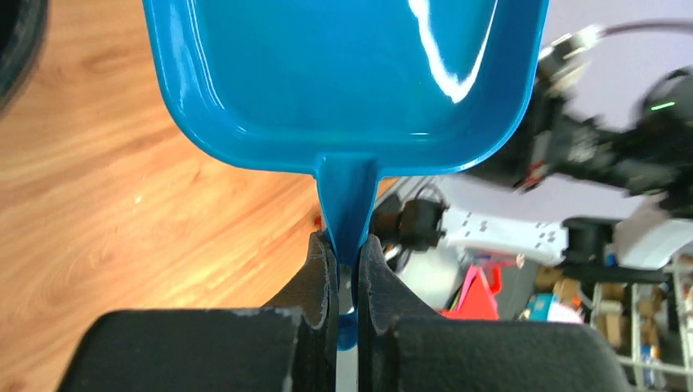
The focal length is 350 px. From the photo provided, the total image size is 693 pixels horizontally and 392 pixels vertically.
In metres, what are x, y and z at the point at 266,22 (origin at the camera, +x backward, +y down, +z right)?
(-0.119, -0.060, -0.029)

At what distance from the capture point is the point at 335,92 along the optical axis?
0.128 metres

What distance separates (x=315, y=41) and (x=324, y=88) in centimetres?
1.6

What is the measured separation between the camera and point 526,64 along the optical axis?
11.0cm

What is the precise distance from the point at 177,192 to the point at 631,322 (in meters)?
5.141

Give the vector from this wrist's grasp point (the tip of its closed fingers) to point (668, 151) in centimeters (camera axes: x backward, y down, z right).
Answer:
(-14.2, -5.8, 26.5)

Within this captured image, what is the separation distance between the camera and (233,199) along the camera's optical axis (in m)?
0.489

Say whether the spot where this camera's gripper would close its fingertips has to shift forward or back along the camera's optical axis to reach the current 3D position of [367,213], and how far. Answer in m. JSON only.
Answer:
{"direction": "back", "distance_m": 0.027}

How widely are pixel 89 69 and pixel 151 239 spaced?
0.197m

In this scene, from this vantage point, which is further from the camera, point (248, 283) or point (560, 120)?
point (248, 283)

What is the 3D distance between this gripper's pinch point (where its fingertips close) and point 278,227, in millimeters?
405

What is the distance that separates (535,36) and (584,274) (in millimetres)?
524

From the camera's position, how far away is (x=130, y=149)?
40.0 centimetres

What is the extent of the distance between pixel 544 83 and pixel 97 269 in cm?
49.4

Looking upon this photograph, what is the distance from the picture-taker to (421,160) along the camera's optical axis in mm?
124

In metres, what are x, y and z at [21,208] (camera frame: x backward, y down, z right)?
(-0.327, 0.009, -0.310)

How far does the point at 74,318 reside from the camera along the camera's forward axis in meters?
0.347

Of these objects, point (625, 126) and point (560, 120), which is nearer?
point (560, 120)

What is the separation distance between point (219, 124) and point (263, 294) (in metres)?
0.421

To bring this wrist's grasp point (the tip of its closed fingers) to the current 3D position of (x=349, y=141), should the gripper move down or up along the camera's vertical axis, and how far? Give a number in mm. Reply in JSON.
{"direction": "up", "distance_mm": 39}

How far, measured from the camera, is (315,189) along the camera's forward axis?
1.974ft

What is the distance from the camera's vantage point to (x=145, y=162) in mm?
411

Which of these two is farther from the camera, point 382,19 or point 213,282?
point 213,282

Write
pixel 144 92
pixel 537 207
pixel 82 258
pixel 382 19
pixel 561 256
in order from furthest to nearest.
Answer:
1. pixel 537 207
2. pixel 561 256
3. pixel 144 92
4. pixel 82 258
5. pixel 382 19

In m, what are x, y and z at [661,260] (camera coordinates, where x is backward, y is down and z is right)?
(-0.451, 0.079, 0.398)

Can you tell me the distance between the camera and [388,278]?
96mm

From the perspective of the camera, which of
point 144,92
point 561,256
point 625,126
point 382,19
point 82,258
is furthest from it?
point 625,126
